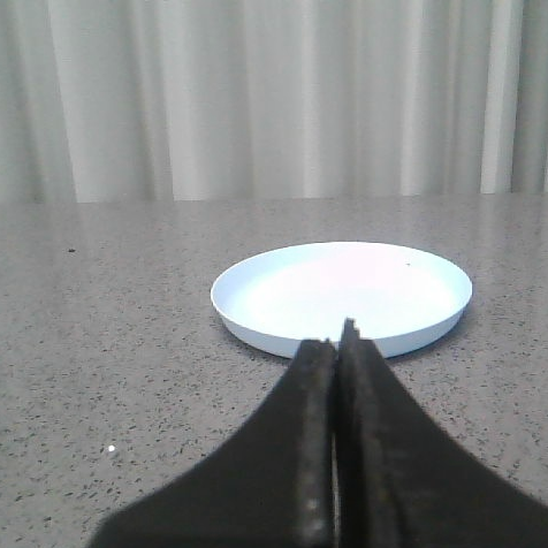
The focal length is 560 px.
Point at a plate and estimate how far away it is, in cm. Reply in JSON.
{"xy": [286, 296], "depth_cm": 43.5}
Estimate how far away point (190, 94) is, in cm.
70.4
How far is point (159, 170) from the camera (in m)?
0.761
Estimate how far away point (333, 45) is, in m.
0.696
